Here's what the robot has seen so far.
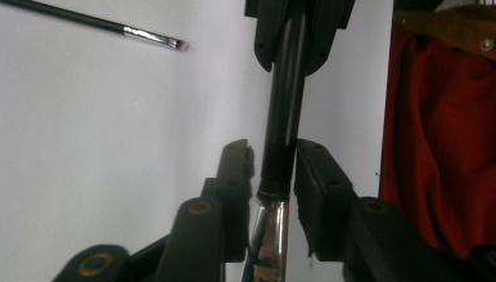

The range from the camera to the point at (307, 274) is 165 mm.
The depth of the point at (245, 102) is 178 mm.
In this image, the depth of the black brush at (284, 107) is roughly 93 mm.
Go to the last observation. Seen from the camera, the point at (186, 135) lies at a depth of 168 mm.
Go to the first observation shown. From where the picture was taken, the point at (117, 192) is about 155 mm away.
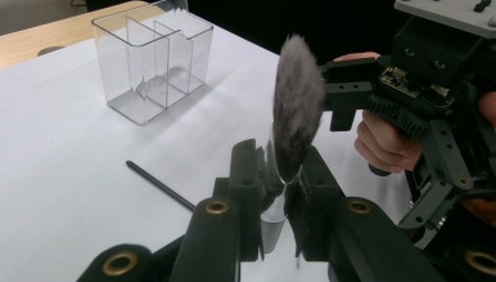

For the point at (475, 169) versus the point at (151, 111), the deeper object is the point at (151, 111).
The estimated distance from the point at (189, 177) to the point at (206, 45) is 168 mm.
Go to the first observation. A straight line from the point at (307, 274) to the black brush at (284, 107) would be 119 mm long.
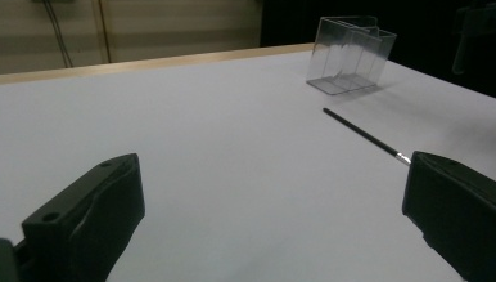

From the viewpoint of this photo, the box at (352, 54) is 403 mm away.
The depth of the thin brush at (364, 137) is 340 mm.
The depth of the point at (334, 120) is 367 mm.
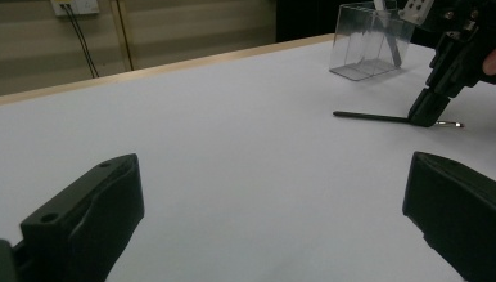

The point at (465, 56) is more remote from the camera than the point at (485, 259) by 214 mm.
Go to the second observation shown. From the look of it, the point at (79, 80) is 346 mm from the camera.
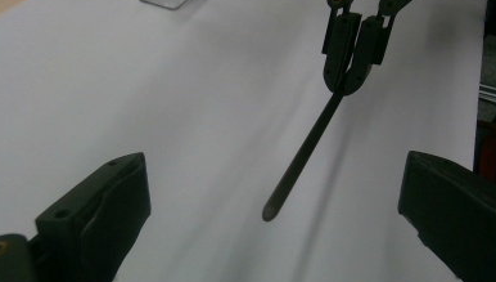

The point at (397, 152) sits 213 mm from the camera.
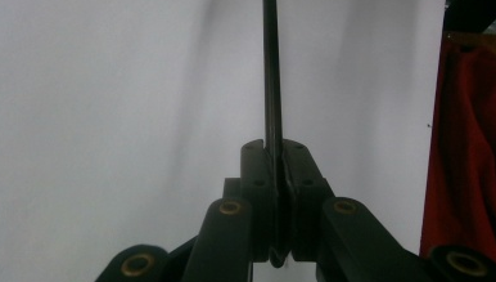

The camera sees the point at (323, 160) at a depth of 160 mm.
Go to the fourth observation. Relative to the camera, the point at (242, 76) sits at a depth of 437 mm.
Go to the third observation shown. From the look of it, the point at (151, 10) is 1427 mm from the camera.
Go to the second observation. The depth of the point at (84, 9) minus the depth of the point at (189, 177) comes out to 1392 mm.
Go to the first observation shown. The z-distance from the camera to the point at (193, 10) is 182 mm.
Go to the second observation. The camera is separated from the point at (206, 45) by 351 mm.
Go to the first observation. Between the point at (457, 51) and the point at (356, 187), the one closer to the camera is the point at (356, 187).
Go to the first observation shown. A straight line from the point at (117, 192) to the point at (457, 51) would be 355 mm long.
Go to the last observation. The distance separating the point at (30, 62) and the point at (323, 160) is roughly 172 mm.
